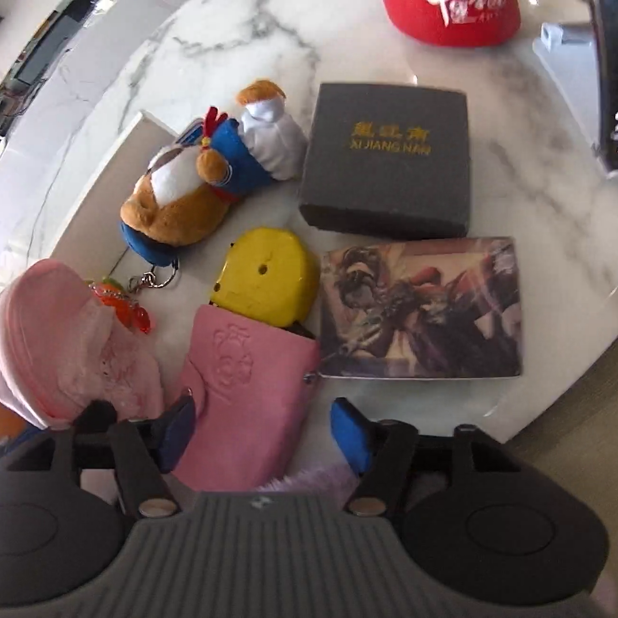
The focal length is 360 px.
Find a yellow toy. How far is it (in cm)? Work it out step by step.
Position in the image: (265, 278)
Edge pixels: (253, 319), (288, 230)
Apparent size = √((288 − 253)² + (319 − 230)²) = 96 px
Actual size ≈ 5.0 cm
Depth = focal length × actual size / apparent size = 360 × 5.0 / 96 = 18.8 cm
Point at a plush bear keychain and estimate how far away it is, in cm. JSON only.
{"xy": [194, 190], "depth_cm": 18.2}
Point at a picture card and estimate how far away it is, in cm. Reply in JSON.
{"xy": [422, 309], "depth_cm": 13.6}
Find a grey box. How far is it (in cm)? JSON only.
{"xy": [389, 157], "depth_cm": 13.5}
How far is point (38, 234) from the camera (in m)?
0.41
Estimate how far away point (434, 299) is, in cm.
13.4
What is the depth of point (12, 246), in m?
0.48
